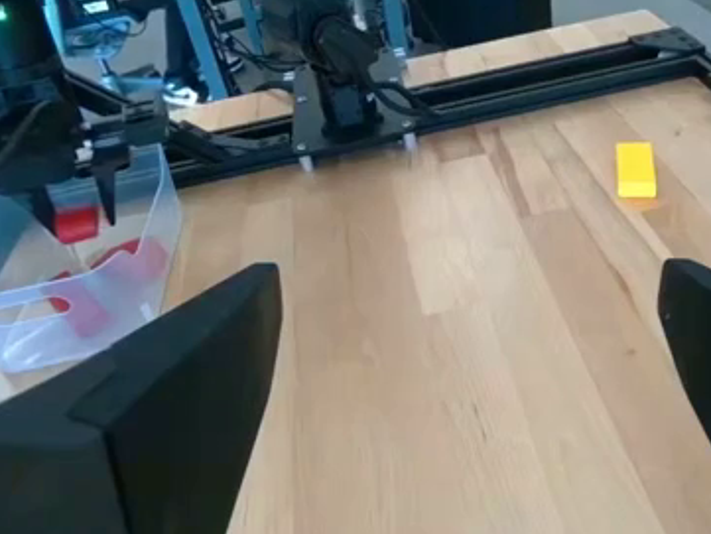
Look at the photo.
### Which way is the small yellow plastic block at (639, 180) from the gripper, left or right?
Right.

